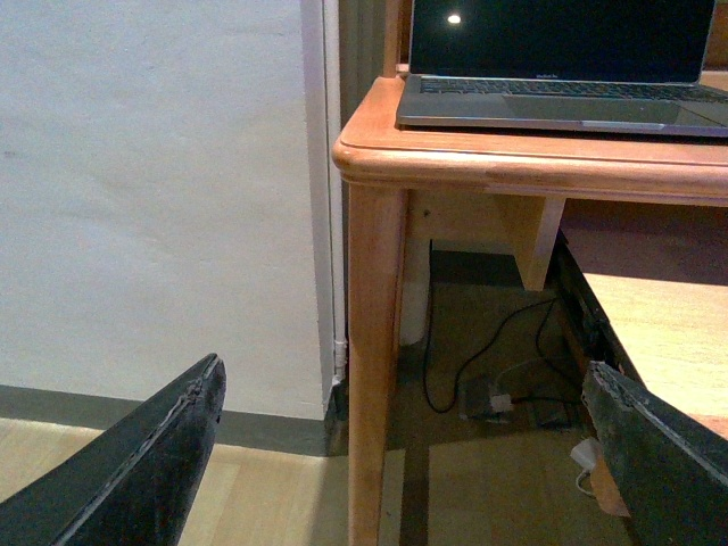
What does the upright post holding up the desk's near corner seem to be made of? It seems to be made of wood.
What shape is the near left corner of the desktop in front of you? It is rounded.
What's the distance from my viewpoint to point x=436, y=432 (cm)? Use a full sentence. Relative to the camera, point x=436, y=432 sits at a depth of 103.1 cm.
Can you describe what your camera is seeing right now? I see an open laptop on a wooden desk beside a pale wall, with dark cables and a floor outlet underneath, and my two dark gripper fingers at the lower edges.
